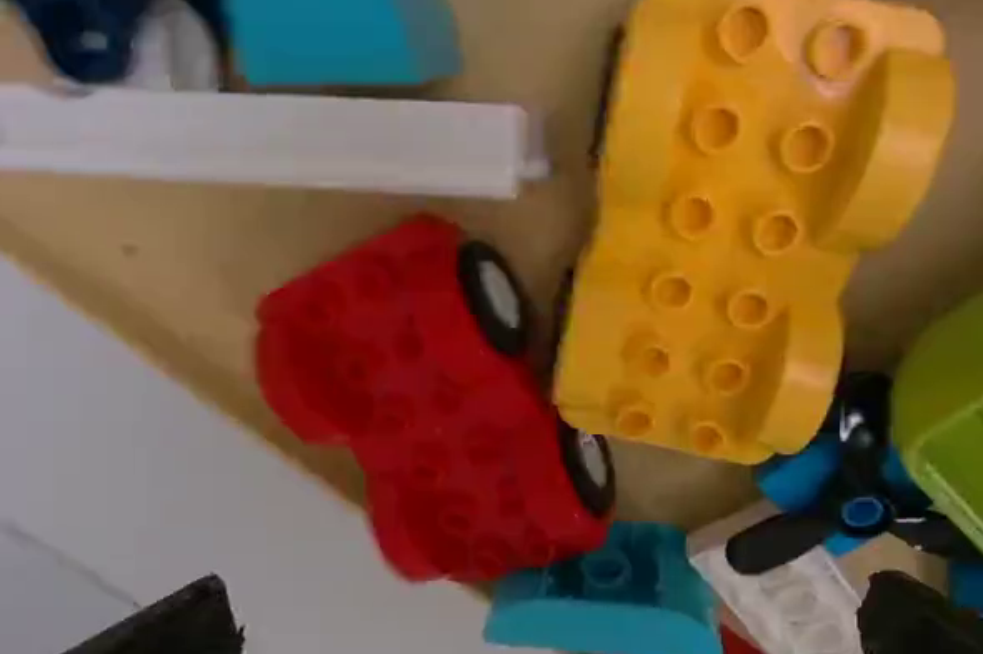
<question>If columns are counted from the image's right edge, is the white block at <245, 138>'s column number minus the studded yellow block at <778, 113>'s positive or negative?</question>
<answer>positive</answer>
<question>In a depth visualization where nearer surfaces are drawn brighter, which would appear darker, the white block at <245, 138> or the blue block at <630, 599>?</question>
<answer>the blue block</answer>
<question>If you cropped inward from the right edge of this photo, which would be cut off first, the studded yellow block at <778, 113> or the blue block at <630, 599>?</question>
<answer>the studded yellow block</answer>
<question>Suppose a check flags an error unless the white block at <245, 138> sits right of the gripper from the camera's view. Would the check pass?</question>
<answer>no</answer>
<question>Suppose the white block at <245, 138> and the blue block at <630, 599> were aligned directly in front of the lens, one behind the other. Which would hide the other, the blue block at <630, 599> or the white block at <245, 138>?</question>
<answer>the white block</answer>
